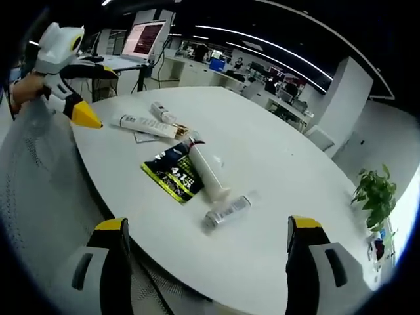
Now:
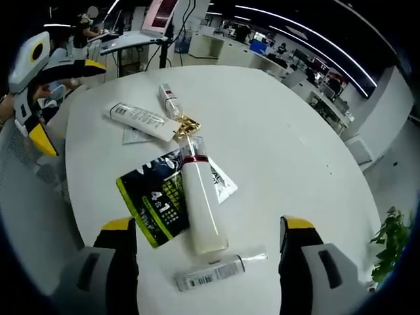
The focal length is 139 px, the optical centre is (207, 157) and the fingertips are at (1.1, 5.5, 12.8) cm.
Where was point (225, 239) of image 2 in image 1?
[230, 184]
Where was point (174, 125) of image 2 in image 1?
[173, 129]
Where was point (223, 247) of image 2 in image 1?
[229, 188]
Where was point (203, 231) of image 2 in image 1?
[215, 182]
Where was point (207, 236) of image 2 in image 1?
[218, 184]
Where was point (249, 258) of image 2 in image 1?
[250, 197]
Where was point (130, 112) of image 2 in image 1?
[140, 120]
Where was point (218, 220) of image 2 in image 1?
[222, 174]
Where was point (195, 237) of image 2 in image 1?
[210, 190]
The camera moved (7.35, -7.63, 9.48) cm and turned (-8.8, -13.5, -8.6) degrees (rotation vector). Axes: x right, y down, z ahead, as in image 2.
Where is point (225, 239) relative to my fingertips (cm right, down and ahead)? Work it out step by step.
Match in image 1: (230, 184)
Lens distortion: too large to triangulate
Depth by eye ≈ 14.3 cm
Right of the camera ≈ 2.1 cm
Down from the camera ≈ 9.7 cm
From the fingertips = (right, down, depth) − fingertips = (2.1, 9.7, 14.3) − (1.1, 5.5, 12.8) = (1.0, 4.2, 1.5) cm
Between the fingers? no
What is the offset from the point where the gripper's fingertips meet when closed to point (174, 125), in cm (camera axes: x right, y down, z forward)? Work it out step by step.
Match in image 1: (173, 129)
Lens distortion: small
Corrected for the turn = (173, 129) rotated by (8.8, 13.5, 8.6) degrees = (212, 104)
Parallax in x = 212 − 174 = 38 px
Pixels from centre = 212 − 207 = 5 px
Depth = (focal length × move right − pixels from centre × move ahead) ÷ parallax = (139 × 7.35 − 5 × 9.48) ÷ 38 = (1021.65 − 47.4) ÷ 38 = 974.25 ÷ 38 = 25.6 cm
Right of the camera ≈ -6.4 cm
Down from the camera ≈ -6.1 cm
From the fingertips = (right, down, depth) − fingertips = (-6.4, -6.1, 25.6) − (1.1, 5.5, 12.8) = (-7.5, -11.6, 12.8) cm
Between the fingers? no
